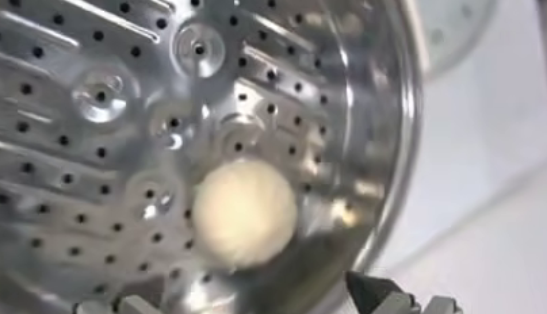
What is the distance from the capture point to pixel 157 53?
0.953ft

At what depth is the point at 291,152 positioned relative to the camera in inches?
13.56

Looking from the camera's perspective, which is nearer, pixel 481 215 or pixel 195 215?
pixel 195 215

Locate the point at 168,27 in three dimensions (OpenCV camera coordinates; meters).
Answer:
(-0.069, -0.084, 0.291)

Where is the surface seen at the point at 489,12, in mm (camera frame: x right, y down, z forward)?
(277, -185, 609)

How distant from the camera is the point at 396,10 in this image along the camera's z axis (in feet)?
0.930

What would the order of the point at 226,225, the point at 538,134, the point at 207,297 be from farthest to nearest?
the point at 538,134 → the point at 207,297 → the point at 226,225

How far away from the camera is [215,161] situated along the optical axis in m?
0.317

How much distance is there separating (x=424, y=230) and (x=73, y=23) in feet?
1.723

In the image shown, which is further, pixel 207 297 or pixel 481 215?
pixel 481 215

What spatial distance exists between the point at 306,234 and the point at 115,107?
167 mm

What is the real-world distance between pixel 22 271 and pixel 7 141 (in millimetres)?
84

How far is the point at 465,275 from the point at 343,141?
0.327m

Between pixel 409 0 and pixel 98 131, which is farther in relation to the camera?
pixel 409 0

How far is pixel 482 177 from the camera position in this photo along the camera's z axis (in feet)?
2.174

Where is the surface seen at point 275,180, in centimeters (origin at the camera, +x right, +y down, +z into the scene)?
(0.1, 1.7, 31.3)

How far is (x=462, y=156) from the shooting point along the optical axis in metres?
0.639

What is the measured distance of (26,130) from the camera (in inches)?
10.32

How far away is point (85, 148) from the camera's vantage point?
0.916ft

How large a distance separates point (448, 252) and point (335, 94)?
0.371 meters

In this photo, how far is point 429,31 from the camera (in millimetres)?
572

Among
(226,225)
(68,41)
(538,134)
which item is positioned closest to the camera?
(68,41)

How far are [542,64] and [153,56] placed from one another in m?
0.609
